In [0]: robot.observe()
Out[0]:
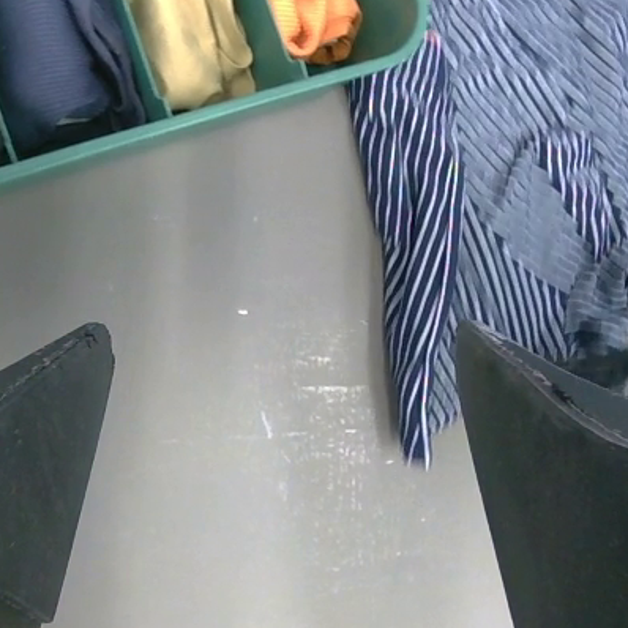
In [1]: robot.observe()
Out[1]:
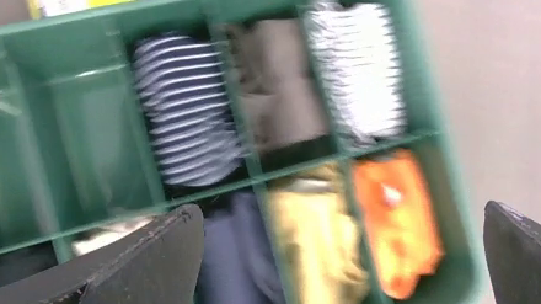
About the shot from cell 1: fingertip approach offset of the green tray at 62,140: 13.7 centimeters
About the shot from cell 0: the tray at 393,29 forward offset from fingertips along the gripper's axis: 17.8 centimeters
